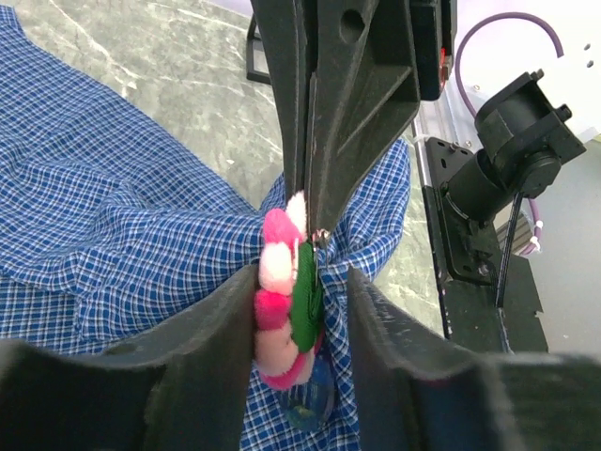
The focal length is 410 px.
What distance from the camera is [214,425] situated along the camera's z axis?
84mm

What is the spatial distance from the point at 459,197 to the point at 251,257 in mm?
303

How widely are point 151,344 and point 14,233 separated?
24.7 centimetres

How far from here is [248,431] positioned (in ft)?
0.764

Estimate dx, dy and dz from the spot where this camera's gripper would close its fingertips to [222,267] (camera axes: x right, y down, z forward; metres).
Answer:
(-0.041, 0.003, 0.059)

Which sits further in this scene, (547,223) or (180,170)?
(547,223)

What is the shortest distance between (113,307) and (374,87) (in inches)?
7.28

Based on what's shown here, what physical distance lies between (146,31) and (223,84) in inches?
4.04

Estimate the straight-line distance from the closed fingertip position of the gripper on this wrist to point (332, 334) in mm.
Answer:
30

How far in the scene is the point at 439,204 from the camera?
17.32 inches

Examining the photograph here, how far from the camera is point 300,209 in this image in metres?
0.153

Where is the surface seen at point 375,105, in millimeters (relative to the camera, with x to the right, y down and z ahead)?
(29, -47, 158)

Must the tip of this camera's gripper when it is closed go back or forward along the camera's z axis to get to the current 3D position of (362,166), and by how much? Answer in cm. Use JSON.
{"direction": "forward", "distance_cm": 2.3}

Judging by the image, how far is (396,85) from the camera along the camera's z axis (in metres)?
0.160

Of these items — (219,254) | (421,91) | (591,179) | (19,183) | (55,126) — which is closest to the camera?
(421,91)

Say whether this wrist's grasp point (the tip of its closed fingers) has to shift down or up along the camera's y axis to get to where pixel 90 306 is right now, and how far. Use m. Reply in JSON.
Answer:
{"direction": "down", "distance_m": 0.029}

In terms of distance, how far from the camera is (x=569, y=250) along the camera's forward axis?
0.487 metres

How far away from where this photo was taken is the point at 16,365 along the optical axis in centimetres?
3.5

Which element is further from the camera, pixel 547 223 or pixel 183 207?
pixel 547 223

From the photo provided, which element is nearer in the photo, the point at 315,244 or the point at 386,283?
the point at 315,244

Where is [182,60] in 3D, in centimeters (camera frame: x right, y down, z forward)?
(-12.6, -17.7, 44.1)

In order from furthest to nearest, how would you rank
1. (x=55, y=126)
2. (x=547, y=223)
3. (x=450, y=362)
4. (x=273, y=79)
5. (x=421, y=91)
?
(x=547, y=223), (x=55, y=126), (x=421, y=91), (x=273, y=79), (x=450, y=362)

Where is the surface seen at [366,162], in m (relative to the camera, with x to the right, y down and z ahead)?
(0.029, -0.027, 0.173)

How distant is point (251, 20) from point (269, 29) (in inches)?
17.39

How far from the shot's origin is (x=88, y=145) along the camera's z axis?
0.333 meters

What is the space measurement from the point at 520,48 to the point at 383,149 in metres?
0.574

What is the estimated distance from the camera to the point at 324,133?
0.473ft
